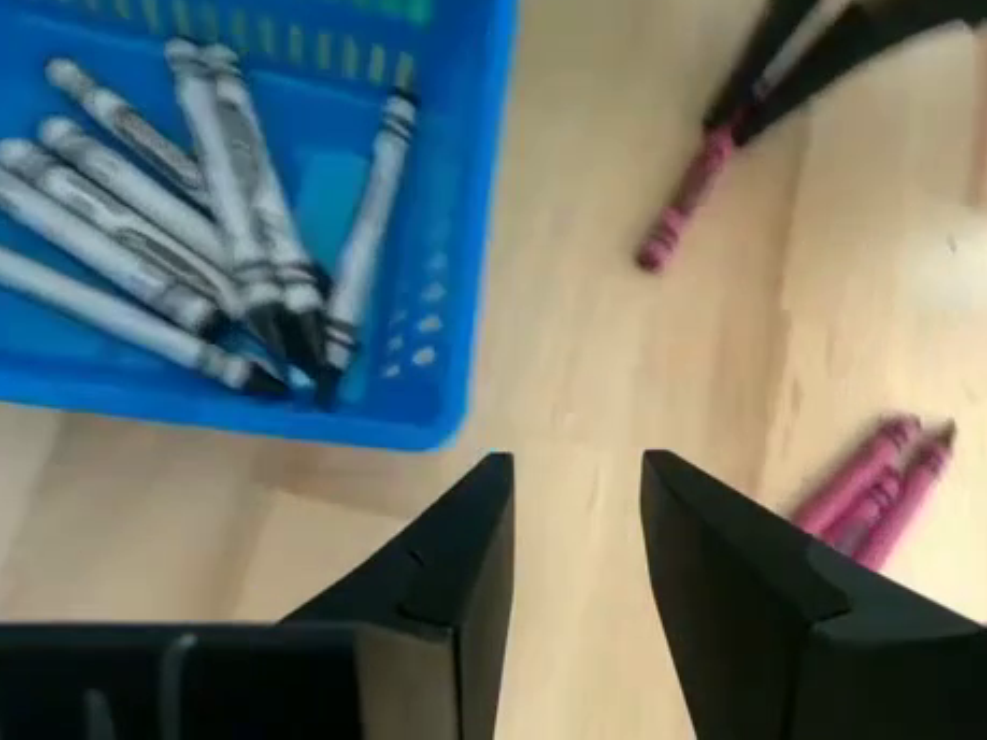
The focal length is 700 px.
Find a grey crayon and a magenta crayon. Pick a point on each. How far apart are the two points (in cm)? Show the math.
Grey crayon: pixel (102, 102), depth ~ 16.8 cm
Magenta crayon: pixel (828, 504), depth ~ 21.0 cm
Offset in the image plane ~ 22.2 cm
Depth offset = 21.0 - 16.8 = 4.2 cm
Total distance = sqrt(offset in the image plane**2 + depth offset**2) = sqrt(22.2**2 + 4.2**2) = 22.6 cm
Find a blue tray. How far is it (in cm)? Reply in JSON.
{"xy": [340, 31], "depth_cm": 17.4}
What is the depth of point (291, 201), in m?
0.183
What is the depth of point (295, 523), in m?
0.171
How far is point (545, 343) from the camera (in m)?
0.200
